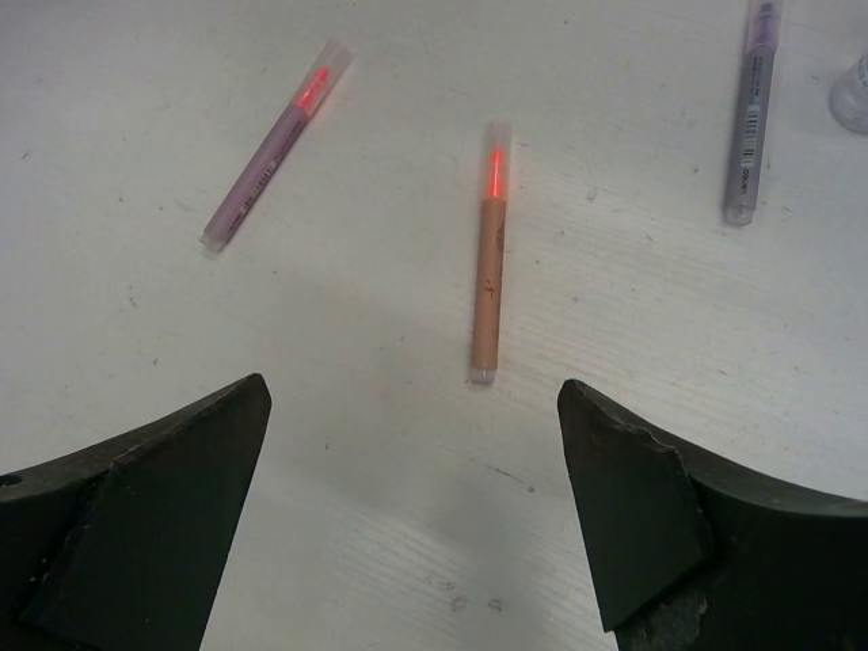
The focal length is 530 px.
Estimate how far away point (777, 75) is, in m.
0.24
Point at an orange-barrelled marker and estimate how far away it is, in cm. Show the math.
Position in the image: (488, 265)
Opposite edges: (482, 384), (499, 122)
Apparent size = √((499 − 482)² + (384 − 122)²) = 263 px
Physical size ≈ 12.4 cm
Distance = focal length × physical size ÷ apparent size = 530 × 12.4 ÷ 263 = 25.0 cm
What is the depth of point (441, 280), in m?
0.24
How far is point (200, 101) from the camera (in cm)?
27.7
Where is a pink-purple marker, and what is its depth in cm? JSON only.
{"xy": [269, 152], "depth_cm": 25.7}
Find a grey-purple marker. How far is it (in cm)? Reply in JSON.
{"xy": [749, 122], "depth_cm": 22.7}
